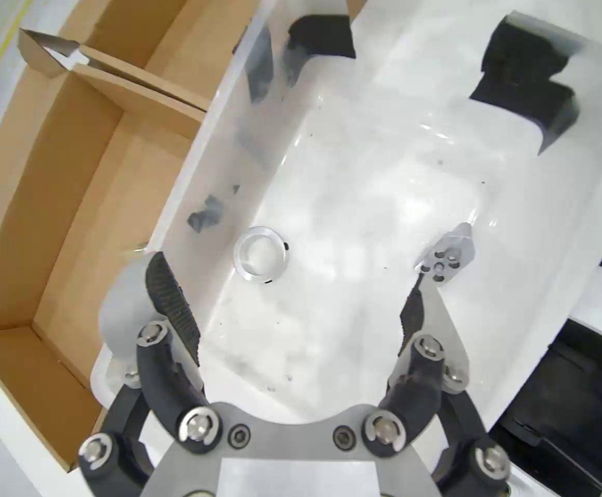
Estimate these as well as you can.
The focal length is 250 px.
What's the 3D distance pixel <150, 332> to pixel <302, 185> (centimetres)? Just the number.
18.0

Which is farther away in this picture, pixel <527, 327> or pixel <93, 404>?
pixel <93, 404>

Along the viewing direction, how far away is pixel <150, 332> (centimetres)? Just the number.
8.0

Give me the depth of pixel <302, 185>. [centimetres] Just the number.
22.9

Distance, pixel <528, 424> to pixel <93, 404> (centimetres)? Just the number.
40.6

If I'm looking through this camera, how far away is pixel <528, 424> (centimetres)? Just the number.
17.5

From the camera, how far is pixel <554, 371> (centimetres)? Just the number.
17.7

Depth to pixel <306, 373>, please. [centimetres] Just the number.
21.0

